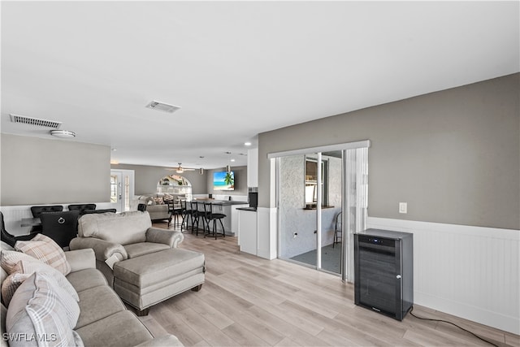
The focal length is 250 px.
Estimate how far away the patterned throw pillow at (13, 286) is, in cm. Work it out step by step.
Opposite edges: (30, 273), (5, 306)
Real size ≈ 24.6 cm
Apparent size = sqrt((30 - 5)^2 + (306 - 273)^2) = 41 px
Distance = focal length * real size / apparent size = 250 * 24.6 / 41 = 150.0 cm
